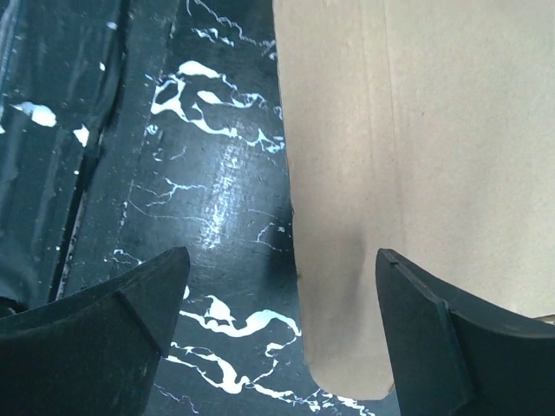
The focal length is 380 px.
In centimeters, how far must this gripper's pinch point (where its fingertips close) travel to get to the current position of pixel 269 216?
9.8

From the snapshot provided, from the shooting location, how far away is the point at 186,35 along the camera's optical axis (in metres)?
0.243

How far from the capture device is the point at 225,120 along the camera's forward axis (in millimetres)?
244

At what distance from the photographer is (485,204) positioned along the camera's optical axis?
0.176 m

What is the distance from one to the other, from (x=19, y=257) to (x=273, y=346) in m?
0.186

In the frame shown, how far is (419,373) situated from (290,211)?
15.8cm

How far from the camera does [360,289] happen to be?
0.162 m

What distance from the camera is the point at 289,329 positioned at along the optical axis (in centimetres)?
25.0

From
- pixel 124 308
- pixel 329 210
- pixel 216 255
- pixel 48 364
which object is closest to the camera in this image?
pixel 48 364

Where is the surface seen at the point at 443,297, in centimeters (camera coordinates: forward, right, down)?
(8.8, 4.0, 2.2)

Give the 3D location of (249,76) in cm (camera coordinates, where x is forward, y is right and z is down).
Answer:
(24.1, -1.8, -8.4)

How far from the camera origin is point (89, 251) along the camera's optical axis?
0.264 metres

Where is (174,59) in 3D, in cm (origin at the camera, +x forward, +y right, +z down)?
(24.5, -6.5, -9.5)

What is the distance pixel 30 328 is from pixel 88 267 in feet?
0.690

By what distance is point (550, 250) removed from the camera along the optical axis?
182 mm

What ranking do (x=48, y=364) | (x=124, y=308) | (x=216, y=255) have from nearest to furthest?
(x=48, y=364), (x=124, y=308), (x=216, y=255)

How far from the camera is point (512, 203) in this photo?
179mm

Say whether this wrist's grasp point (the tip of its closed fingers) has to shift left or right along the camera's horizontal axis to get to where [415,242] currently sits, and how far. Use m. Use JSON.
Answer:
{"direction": "right", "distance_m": 0.064}

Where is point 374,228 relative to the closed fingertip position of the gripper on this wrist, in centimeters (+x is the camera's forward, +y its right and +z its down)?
(1.6, 4.2, -1.0)

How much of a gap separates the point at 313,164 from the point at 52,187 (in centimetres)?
19.8

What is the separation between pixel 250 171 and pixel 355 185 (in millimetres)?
99

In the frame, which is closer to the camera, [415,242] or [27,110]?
[415,242]

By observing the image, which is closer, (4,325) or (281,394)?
(4,325)

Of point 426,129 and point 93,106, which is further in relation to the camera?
point 93,106

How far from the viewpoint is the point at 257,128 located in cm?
24.3

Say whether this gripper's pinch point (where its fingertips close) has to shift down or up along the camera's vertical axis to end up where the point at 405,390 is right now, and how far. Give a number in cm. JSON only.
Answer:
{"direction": "down", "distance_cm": 3.4}
